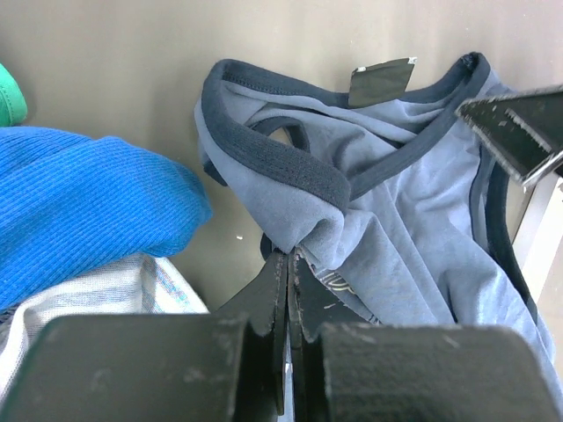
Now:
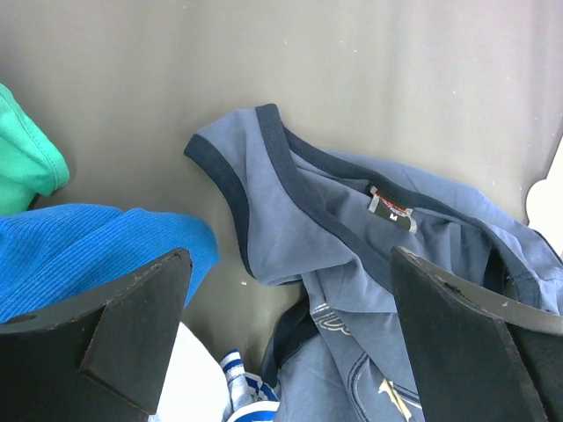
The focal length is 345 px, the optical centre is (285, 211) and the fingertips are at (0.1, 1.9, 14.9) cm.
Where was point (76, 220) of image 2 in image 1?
[35, 140]
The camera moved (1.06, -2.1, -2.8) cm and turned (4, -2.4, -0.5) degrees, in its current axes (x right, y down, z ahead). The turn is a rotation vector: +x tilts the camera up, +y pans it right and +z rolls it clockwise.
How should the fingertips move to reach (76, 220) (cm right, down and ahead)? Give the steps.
In image 1: (35, 140)
Lens distortion: small
Without the rotation = (35, 140) rotated by (-4, 2.4, 0.5) degrees = (60, 164)
Shift in y = 164 - 220 = -56 px
Pixels from centre = 164 - 211 = -47 px
Depth = (focal length * move down - pixels from centre * move ahead) / shift = (345 * (-2.1) - (-47) * (-2.8)) / (-56) = (-724.5 - 131.6) / (-56) = -856.1 / (-56) = 15.3 cm
Right of the camera = (x - centre x) * depth / focal length = (76 - 285) * 15.3 / 345 = -9.3 cm
Down from the camera = (y - centre y) * depth / focal length = (220 - 211) * 15.3 / 345 = 0.4 cm
From the fingertips = (right, down, depth) - fingertips = (-9.3, 0.4, 15.3) - (0.1, 1.9, 14.9) = (-9.4, -1.5, 0.4) cm
Would the fingertips close on that exact spot? no
